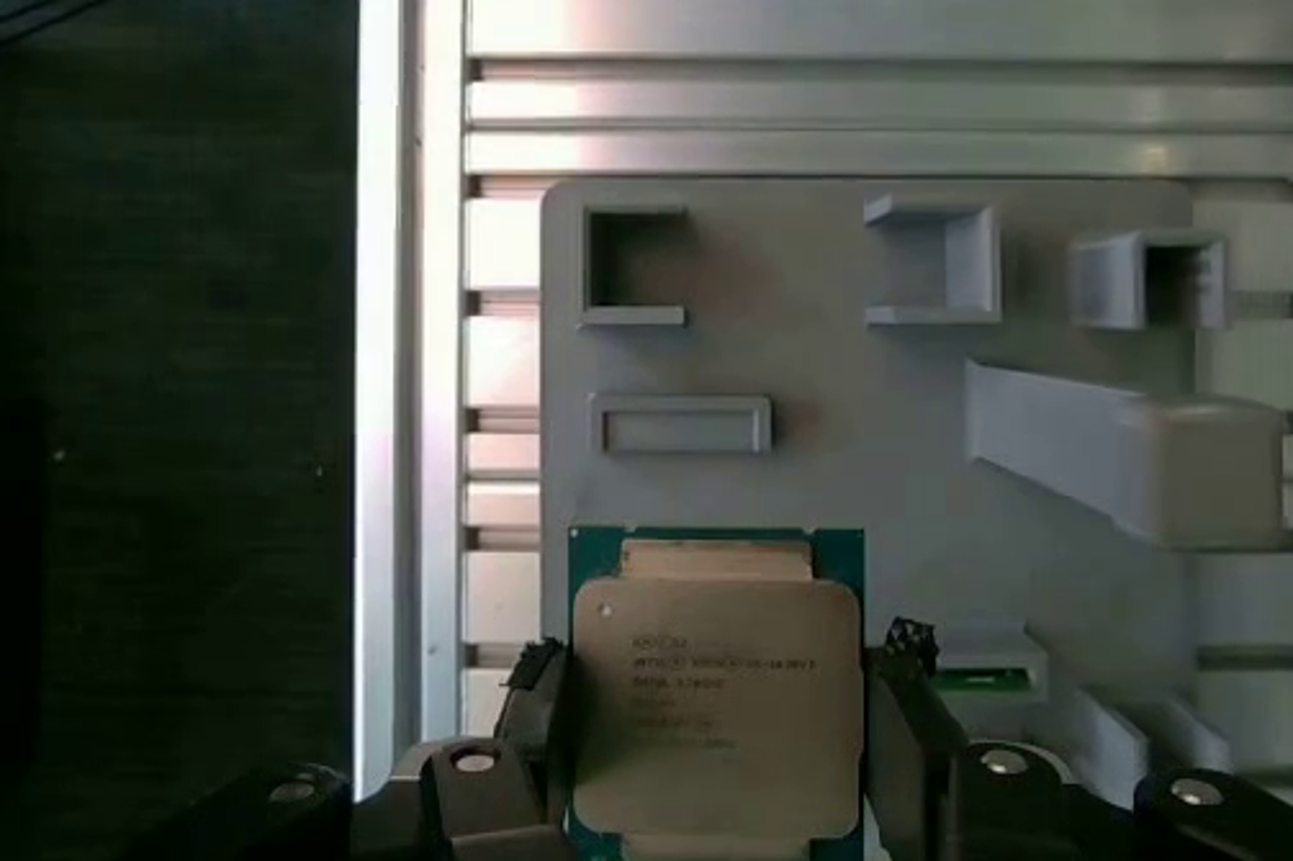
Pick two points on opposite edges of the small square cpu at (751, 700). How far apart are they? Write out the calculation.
Real span ≈ 4.1 cm
Edge pixels: (584, 700), (862, 700)
Span in the image = 862 - 584 = 278 px
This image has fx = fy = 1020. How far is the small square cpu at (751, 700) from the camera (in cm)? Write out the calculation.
Depth = focal length × real span / span in the image = 1020 × 4.1 / 278 = 15.0 cm
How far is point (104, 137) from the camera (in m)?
1.196
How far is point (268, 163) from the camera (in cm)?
118.9
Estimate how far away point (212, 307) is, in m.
1.186
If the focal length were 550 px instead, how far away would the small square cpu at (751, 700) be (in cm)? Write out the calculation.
Depth = focal length × real span / span in the image = 550 × 4.1 / 278 = 8.1 cm
